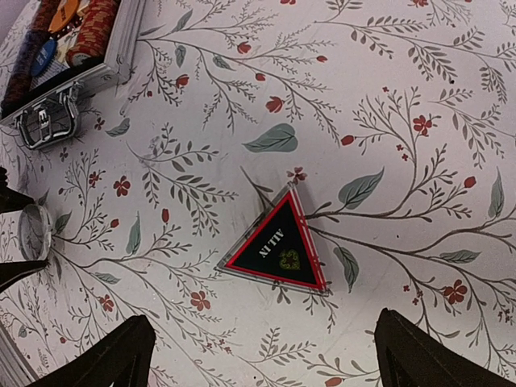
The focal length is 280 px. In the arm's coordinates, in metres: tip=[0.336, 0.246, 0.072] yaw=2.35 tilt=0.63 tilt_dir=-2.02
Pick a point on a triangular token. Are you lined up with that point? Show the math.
Triangular token: pixel (275, 250)
Spot straight below the gripper: (288, 295)
Error right in the picture ≈ -0.007 m
Error up in the picture ≈ 0.028 m
Picture right, in the arm's axes = (cos(yaw), sin(yaw)) = (cos(2.35), sin(2.35)) = (-0.703, 0.711)
Picture up, in the arm's axes = (-sin(yaw), cos(yaw)) = (-0.711, -0.703)
Move = error right × picture right + error up × picture up = -0.007 × (-0.703, 0.711) + 0.028 × (-0.711, -0.703) = (-0.015, -0.025) m
Goal = tip + move = (0.336, 0.246) + (-0.015, -0.025) = (0.321, 0.221) m
Distance to move = √((-0.015)² + (-0.025)²) = 0.029 m
Lined up (within 0.02 m)? 0.029 ≥ 0.02, so no
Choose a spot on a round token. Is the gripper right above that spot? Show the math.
Round token: pixel (47, 52)
Spot straight below the gripper: (288, 295)
Error right in the picture ≈ -0.251 m
Error up in the picture ≈ 0.233 m
Picture right, in the arm's axes = (cos(yaw), sin(yaw)) = (cos(2.35), sin(2.35)) = (-0.703, 0.711)
Picture up, in the arm's axes = (-sin(yaw), cos(yaw)) = (-0.711, -0.703)
Move = error right × picture right + error up × picture up = -0.251 × (-0.703, 0.711) + 0.233 × (-0.711, -0.703) = (0.011, -0.342) m
Goal = tip + move = (0.336, 0.246) + (0.011, -0.342) = (0.347, -0.096) m
Distance to move = √(0.011² + (-0.342)²) = 0.342 m
Lined up (within 0.02 m)? 0.342 ≥ 0.02, so no
